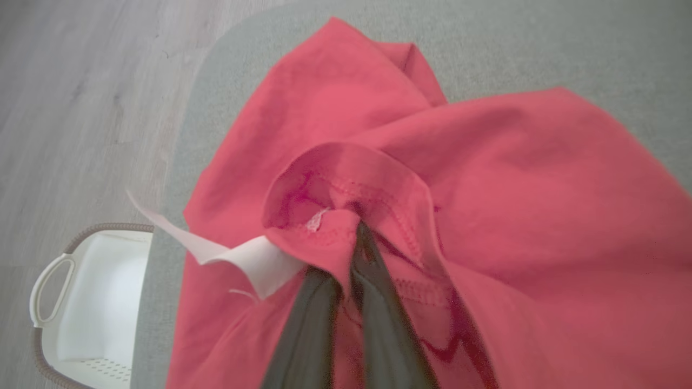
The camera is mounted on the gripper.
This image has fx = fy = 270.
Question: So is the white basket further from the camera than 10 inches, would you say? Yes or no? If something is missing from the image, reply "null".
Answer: yes

